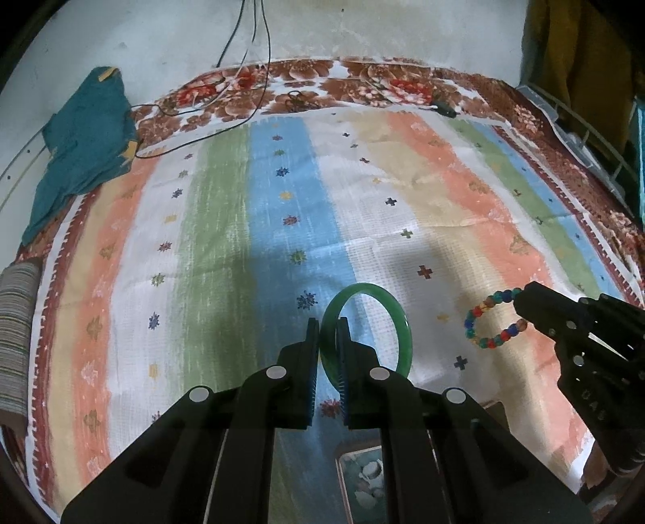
[request] The surface at [278, 383] vs the surface at [324, 450], which is nearer the lens?
[reply] the surface at [278, 383]
[request] How far into the scene is the surface at [398, 403], counting from the camera? Use m.
[reply] 0.063 metres
[request] does the camera sit more than 0.9 metres from the surface at [390, 87]
(yes/no)
[reply] no
[request] From the camera's point of view, is the surface at [286, 175] or the surface at [308, 396] farther away?
[reply] the surface at [286, 175]
[request] What is the distance between the camera and the surface at [123, 350]? Use m.
[reply] 0.214 metres
[request] distance the surface at [278, 383] and the surface at [123, 350]
Use m.
[reply] 0.281 metres
